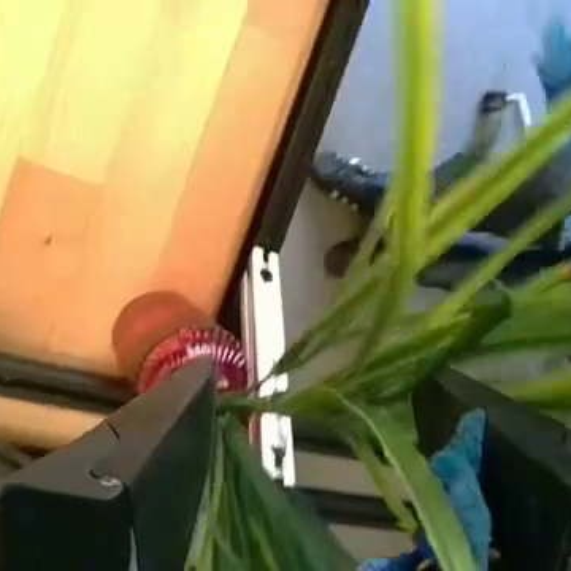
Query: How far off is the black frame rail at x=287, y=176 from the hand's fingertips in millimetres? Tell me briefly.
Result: 249 millimetres away.
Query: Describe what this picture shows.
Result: A gripper's dark jaws are around long green leaves, with a plank-patterned surface edged in black, a red ribbed object and a blurry background of dark and blue items.
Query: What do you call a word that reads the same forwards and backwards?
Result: It is called a palindrome.
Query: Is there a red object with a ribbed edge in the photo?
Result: Yes, a red object with a ribbed edge is near the gripper's left jaw.
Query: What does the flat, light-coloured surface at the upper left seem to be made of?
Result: Wood or wood-look laminate
